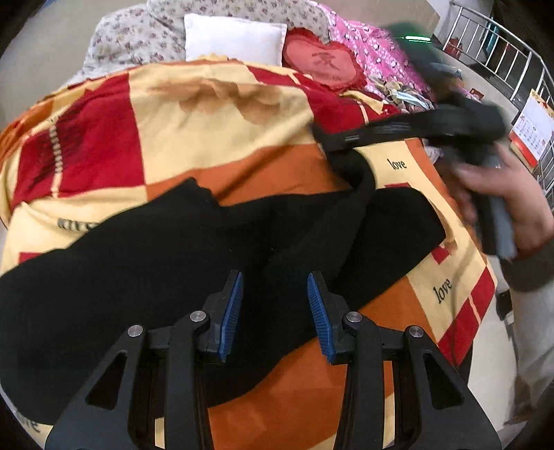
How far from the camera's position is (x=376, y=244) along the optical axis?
213mm

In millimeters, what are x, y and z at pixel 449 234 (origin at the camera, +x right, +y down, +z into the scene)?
(320, 15, 292)

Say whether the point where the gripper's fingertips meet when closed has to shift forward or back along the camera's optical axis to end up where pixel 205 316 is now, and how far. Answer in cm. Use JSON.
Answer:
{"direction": "back", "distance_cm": 5.5}

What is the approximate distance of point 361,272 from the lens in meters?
0.192

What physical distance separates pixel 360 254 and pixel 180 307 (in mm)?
170

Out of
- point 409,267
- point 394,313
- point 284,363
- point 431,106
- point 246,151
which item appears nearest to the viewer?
point 284,363

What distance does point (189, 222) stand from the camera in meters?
0.152

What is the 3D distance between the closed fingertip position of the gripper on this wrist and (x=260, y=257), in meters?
0.035

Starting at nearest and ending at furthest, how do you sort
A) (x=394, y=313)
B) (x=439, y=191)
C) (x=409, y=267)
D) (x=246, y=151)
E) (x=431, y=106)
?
(x=394, y=313) < (x=409, y=267) < (x=246, y=151) < (x=439, y=191) < (x=431, y=106)

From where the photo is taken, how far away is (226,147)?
245 millimetres

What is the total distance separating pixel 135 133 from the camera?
0.205 m

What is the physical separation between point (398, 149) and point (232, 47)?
2.017 ft

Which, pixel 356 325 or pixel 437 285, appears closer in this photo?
pixel 356 325

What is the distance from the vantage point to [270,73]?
1.334 ft

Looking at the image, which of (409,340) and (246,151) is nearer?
(409,340)

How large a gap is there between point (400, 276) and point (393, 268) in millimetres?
14

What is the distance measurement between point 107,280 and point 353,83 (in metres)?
1.028

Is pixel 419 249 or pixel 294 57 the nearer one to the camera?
pixel 419 249

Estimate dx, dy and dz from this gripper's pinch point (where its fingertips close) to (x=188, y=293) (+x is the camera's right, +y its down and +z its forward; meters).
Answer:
(-0.058, 0.010, 0.001)

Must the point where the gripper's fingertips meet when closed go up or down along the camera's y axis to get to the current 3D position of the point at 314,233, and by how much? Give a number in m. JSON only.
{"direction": "up", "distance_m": 0.029}

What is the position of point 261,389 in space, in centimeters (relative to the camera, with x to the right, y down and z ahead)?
(-0.9, 11.6, 11.9)

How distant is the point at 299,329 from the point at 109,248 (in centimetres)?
15.3

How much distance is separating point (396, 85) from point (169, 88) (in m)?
1.022

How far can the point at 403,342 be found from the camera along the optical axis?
6.5 cm

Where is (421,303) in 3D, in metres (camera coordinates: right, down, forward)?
(0.172, 0.090, 0.195)

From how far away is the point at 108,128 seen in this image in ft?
0.610

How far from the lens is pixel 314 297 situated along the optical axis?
100 mm
